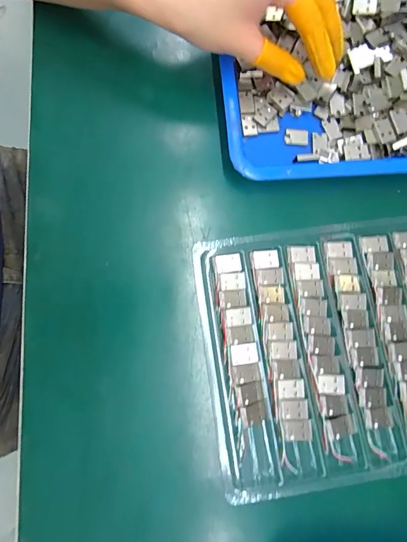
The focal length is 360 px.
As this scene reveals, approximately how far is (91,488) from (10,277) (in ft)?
0.696

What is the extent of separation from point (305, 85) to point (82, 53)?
19.3 cm

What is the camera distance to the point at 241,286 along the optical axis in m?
0.266

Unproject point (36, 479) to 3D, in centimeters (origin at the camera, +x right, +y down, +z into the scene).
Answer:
(-10.7, 12.8, 25.7)

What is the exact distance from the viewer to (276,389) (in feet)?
0.870

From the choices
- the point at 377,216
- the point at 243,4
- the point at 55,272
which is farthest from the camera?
the point at 377,216

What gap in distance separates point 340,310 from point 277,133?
5.56 inches

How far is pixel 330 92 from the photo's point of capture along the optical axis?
276 mm

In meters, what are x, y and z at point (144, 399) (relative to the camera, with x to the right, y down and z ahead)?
(-0.041, 0.083, 0.266)

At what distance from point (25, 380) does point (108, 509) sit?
0.317ft

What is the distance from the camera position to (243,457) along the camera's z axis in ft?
0.866

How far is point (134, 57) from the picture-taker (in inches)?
11.43

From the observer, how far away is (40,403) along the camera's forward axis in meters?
0.255

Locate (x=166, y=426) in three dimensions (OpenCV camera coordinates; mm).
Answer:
(-26, 100, 267)

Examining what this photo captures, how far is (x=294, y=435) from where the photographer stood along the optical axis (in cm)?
26.5

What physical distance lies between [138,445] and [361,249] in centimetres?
20.7

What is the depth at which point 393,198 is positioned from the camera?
28.9cm

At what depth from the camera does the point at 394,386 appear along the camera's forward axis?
0.901ft

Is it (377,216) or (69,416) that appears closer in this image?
(69,416)

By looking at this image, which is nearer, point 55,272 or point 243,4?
point 243,4

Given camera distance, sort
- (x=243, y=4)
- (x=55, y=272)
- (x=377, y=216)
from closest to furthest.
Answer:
(x=243, y=4), (x=55, y=272), (x=377, y=216)

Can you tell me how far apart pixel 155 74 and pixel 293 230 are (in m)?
0.182
